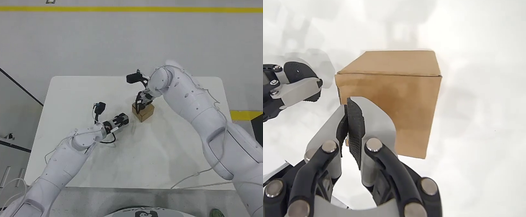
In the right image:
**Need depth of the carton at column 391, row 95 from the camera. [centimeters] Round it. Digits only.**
13

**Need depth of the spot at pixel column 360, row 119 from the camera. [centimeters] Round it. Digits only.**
10

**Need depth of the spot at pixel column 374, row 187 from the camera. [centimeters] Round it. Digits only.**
9

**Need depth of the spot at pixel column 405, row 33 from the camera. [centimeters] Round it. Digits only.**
18

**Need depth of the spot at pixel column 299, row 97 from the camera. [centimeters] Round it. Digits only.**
16

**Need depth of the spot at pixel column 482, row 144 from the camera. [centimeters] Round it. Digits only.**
23

